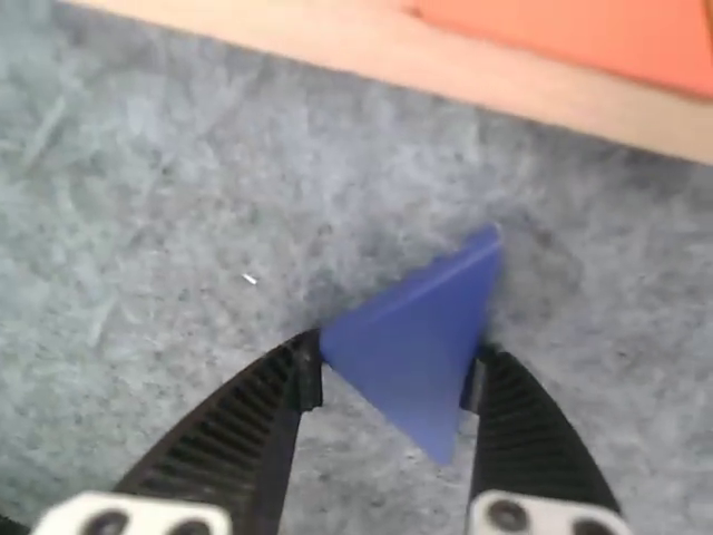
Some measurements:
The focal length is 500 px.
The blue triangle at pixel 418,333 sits 0.108 metres from the camera.
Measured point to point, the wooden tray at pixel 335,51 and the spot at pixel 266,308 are 0.058 metres apart.
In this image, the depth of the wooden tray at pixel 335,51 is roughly 0.077 metres.
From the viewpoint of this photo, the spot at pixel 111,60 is 0.086 metres away.
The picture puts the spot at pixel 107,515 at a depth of 0.070 metres.
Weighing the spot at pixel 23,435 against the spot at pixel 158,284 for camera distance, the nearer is the spot at pixel 158,284.
